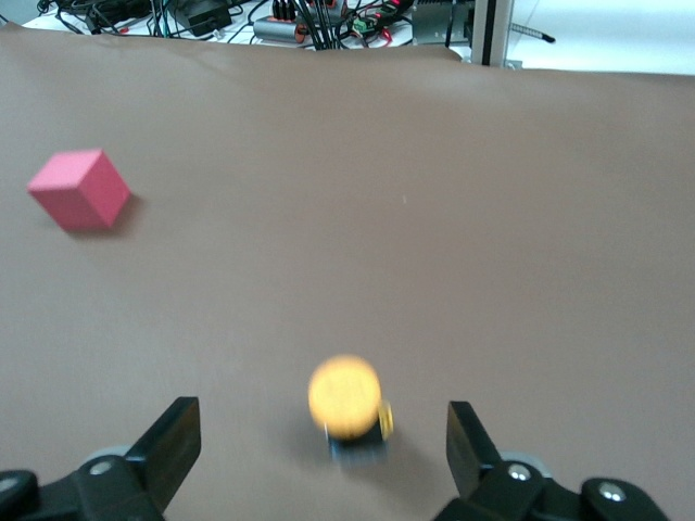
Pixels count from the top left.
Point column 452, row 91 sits 53 cm from the camera.
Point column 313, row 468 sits 27 cm from the camera.
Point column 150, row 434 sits 12 cm from the camera.
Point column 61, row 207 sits 43 cm from the camera.
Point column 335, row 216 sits 41 cm from the camera.
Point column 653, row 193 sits 38 cm from the camera.
